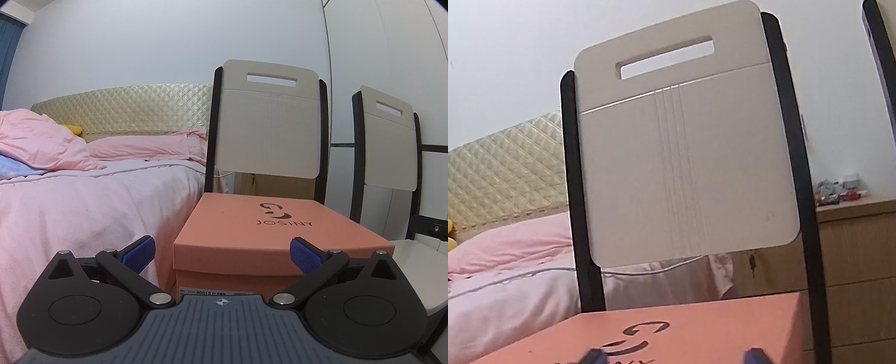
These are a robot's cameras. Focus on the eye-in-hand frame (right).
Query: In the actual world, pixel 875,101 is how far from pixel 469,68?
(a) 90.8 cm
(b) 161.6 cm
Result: b
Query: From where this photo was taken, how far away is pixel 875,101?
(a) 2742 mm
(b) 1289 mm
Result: b
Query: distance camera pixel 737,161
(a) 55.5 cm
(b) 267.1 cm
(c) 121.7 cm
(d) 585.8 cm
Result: a
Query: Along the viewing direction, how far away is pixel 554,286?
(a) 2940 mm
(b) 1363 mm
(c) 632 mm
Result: c
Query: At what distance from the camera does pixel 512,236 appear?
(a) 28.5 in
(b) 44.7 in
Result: b
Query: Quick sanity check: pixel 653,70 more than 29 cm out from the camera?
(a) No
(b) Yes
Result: b
